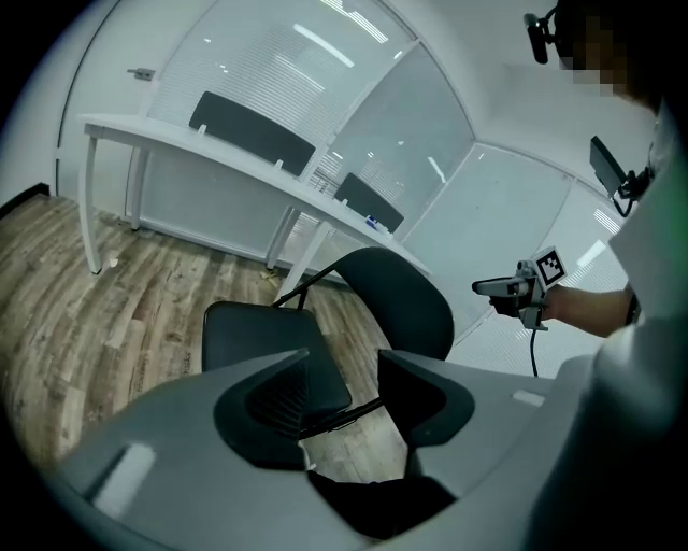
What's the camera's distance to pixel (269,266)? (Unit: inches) 51.7 in
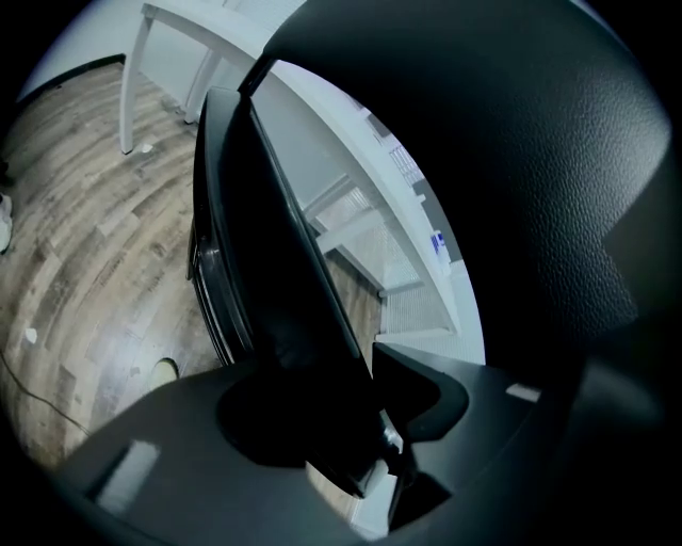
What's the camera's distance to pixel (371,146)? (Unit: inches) 16.0 in
